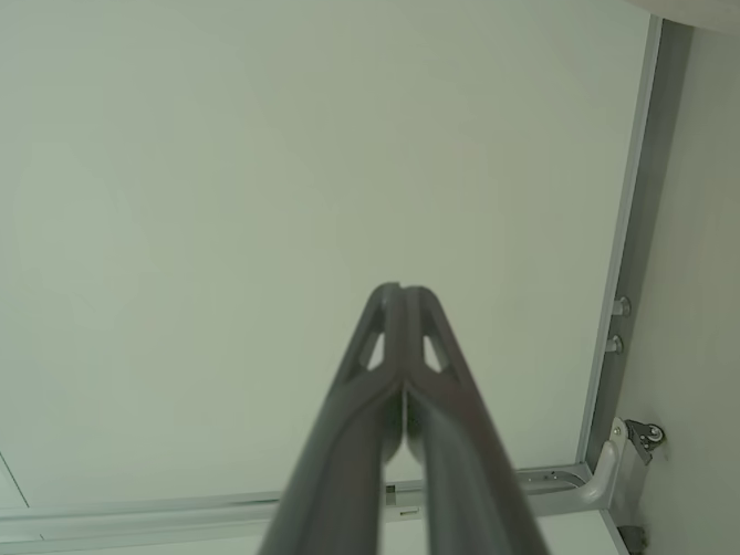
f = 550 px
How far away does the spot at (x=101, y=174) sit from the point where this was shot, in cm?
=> 82.2
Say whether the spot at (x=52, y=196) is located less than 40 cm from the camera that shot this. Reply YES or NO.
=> NO.
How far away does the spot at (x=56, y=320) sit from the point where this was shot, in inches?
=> 37.0
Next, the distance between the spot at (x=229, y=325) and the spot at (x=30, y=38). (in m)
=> 0.521
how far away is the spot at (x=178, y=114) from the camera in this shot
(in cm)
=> 78.5
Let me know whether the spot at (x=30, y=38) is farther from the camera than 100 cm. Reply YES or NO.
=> NO.
